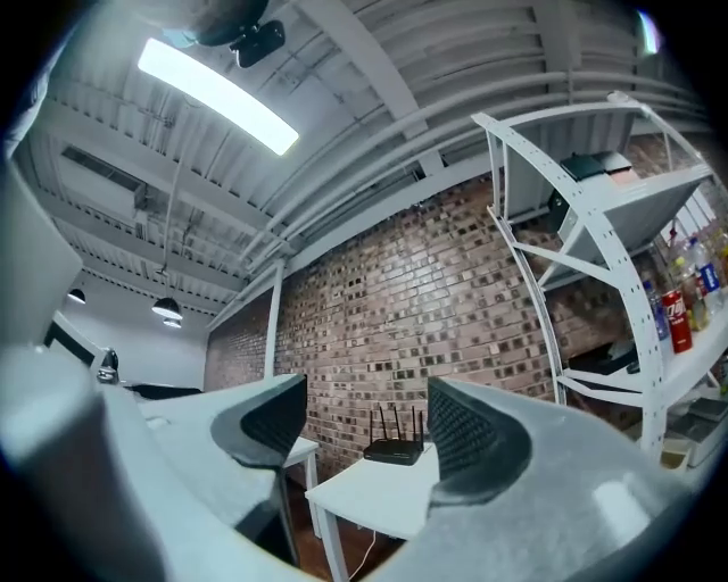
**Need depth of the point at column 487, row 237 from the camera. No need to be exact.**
86 cm

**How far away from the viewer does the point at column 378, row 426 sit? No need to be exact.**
86 cm

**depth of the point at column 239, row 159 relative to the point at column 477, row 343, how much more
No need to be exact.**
43 cm

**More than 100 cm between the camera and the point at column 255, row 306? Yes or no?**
Yes

